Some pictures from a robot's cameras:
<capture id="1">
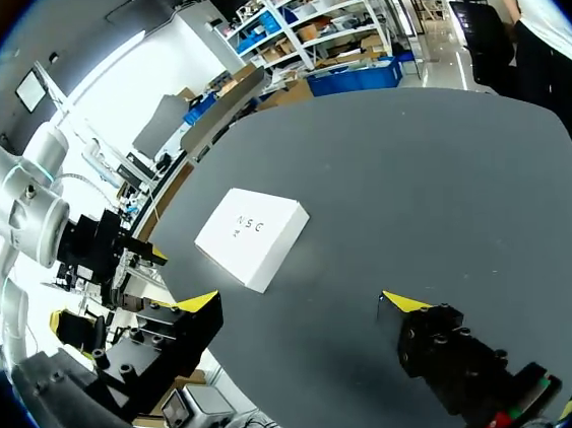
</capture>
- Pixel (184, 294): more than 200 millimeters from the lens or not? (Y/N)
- Y
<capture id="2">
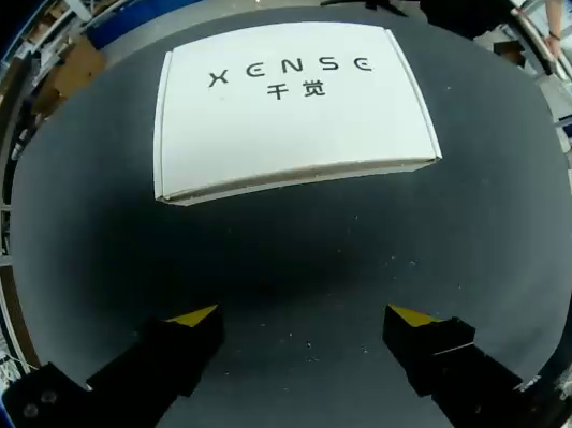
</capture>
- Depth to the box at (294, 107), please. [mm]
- around 119 millimeters
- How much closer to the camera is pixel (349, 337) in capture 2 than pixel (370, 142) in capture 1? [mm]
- 193 millimeters
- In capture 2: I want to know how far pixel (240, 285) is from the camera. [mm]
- around 173 millimeters
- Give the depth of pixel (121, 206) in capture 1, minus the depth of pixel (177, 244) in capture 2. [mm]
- 1516 millimeters
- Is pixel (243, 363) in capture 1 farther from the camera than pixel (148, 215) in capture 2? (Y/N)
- Y
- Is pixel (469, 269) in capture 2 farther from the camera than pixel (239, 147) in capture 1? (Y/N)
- N
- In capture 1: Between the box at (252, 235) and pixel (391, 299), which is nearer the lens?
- pixel (391, 299)
